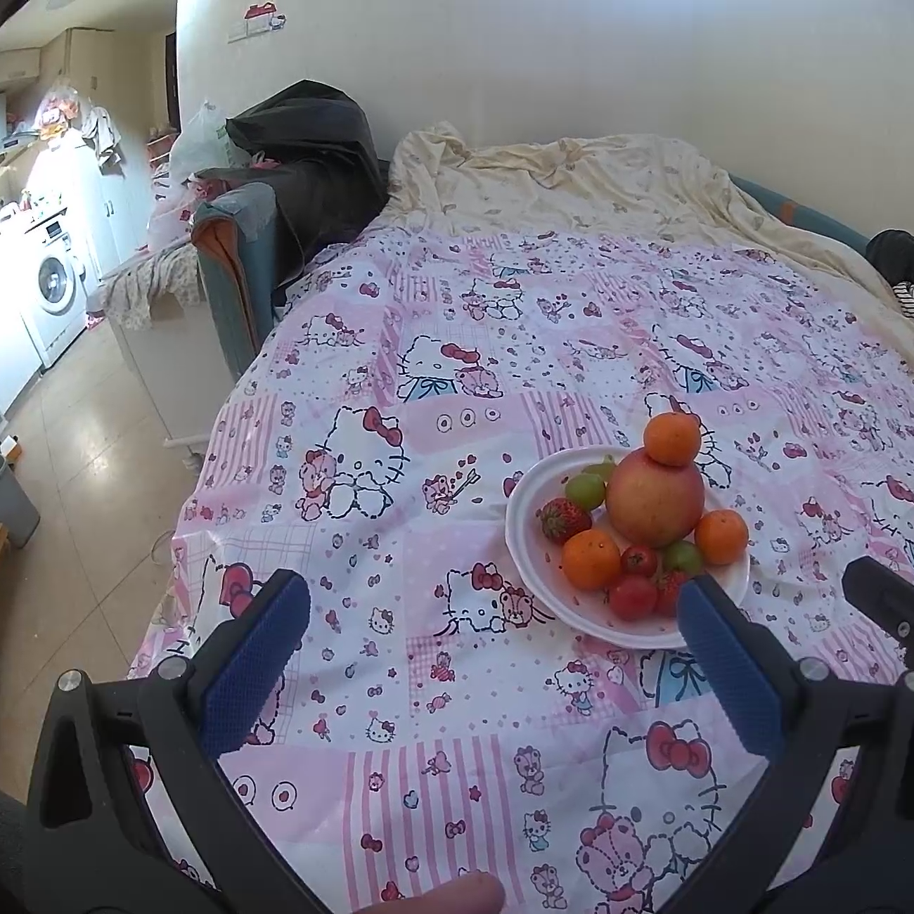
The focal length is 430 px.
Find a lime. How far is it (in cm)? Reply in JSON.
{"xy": [585, 490], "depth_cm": 34.3}
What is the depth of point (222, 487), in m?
0.319
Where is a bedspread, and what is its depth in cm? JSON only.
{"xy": [440, 731], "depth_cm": 19.5}
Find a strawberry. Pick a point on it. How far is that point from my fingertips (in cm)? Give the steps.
Where the fingertips would meet: pixel (491, 564), depth ≈ 13.1 cm
Strawberry: pixel (561, 519), depth ≈ 31.1 cm
Forward = object depth - fingertip depth = 31.1 - 13.1 = 18.0 cm
Right of the fingertips ≈ 5.1 cm
Down from the fingertips ≈ 1.5 cm
Total distance = √(forward² + right² + down²) = √(18.0² + 5.1² + 1.5²) = 18.8 cm
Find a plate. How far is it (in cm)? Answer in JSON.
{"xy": [655, 626], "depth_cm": 26.8}
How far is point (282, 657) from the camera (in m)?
0.087
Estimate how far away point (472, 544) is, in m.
0.305
